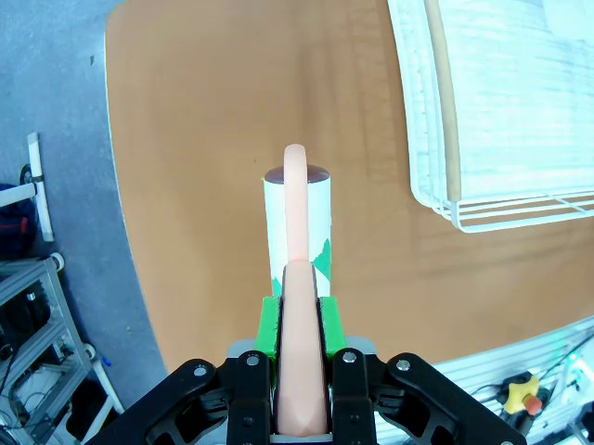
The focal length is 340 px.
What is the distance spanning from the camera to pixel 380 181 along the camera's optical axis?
418mm

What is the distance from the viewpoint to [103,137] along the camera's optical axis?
3.780 feet

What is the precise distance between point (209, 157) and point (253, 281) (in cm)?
17.4

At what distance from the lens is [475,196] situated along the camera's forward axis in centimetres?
42.3

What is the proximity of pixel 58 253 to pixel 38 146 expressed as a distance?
1.628ft

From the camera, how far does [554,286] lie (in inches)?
18.21

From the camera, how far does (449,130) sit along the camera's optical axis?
0.271m

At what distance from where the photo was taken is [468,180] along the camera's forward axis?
41.7cm

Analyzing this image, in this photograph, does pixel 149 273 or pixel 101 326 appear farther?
pixel 101 326

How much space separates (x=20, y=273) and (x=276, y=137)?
1.343 meters

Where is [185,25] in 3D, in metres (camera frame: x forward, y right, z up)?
(0.362, -0.143, 0.260)

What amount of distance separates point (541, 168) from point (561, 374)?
60.4 cm

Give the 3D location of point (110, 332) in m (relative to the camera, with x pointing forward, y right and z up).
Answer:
(1.371, -0.875, -0.494)

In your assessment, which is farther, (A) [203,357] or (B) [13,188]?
(B) [13,188]

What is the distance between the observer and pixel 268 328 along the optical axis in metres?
0.118

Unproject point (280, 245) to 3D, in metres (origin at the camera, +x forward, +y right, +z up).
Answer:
(0.173, -0.008, -0.009)

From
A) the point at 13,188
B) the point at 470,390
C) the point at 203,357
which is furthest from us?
the point at 13,188

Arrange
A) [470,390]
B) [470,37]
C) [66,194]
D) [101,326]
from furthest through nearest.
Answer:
[101,326]
[66,194]
[470,390]
[470,37]

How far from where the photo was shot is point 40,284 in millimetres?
1211

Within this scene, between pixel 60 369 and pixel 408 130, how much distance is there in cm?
171.3

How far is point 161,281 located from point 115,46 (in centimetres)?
33.6

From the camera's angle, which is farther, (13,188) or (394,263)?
(13,188)

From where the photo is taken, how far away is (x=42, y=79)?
106.8cm
